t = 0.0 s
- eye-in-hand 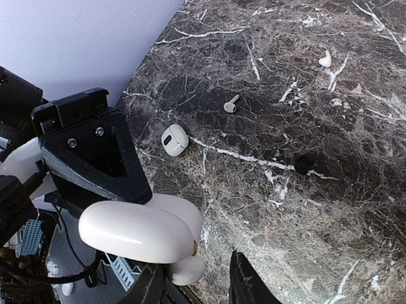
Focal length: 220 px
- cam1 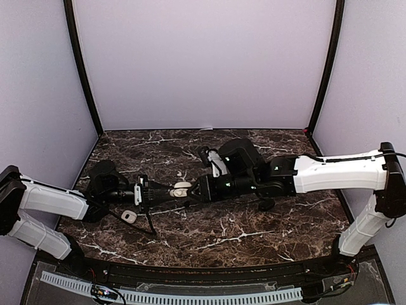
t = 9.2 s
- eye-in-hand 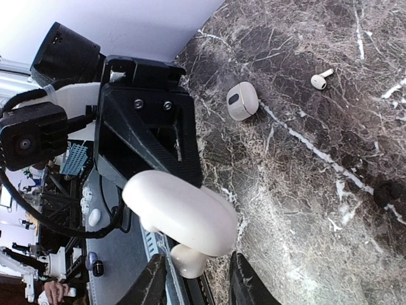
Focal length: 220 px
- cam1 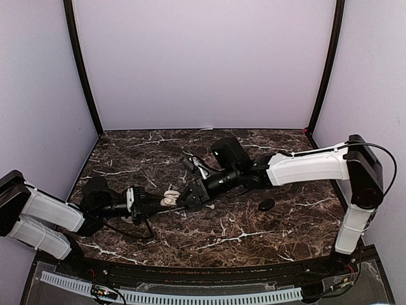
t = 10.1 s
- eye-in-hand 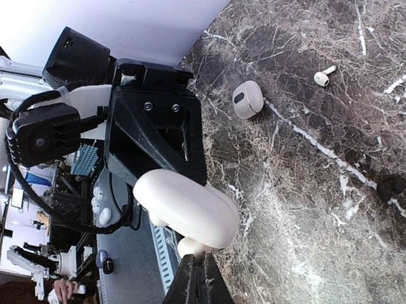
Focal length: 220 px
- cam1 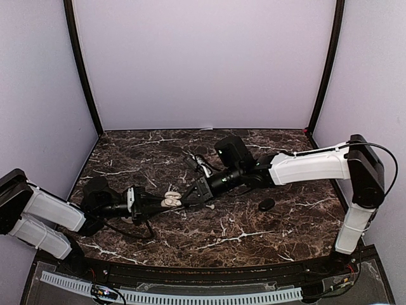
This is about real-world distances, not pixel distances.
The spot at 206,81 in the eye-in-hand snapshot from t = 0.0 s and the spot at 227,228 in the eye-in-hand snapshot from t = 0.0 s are 9.9 in apart.
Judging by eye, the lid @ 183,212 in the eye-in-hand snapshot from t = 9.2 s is 3.1 in from the camera.
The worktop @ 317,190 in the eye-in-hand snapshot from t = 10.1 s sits 7.8 in from the camera.
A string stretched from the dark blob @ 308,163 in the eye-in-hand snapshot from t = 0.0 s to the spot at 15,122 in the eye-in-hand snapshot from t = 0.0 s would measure 12.4 in.
